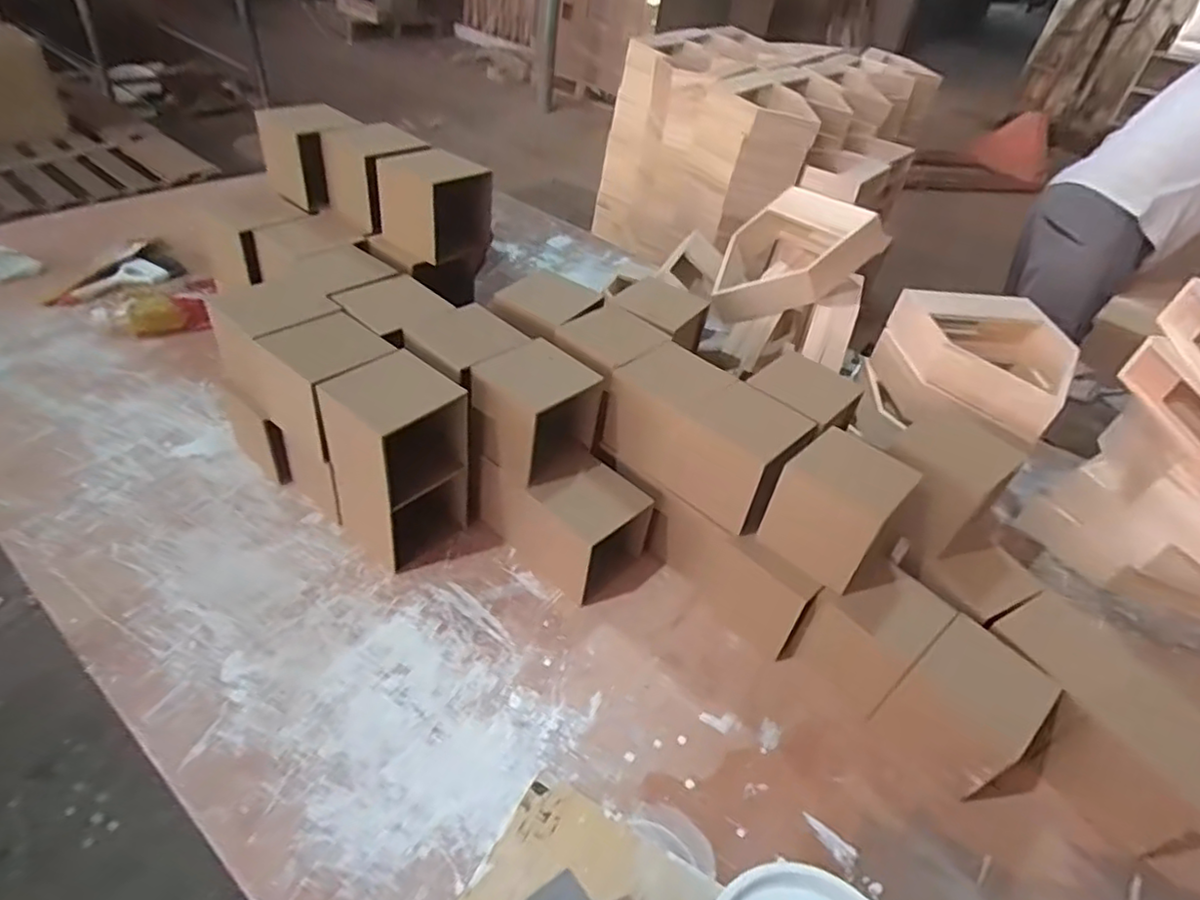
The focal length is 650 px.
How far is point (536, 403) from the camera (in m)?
0.71
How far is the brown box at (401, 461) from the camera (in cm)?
76.4
